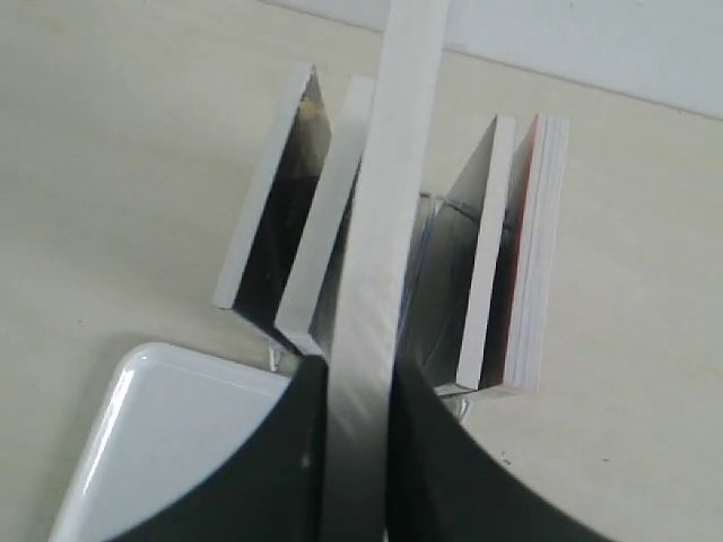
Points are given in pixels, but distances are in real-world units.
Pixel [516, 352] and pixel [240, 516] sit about 21.4 cm from each other.
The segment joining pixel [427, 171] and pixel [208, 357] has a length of 25.5 cm.
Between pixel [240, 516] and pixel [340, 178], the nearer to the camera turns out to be pixel [240, 516].
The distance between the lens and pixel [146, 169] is 52.8 cm.
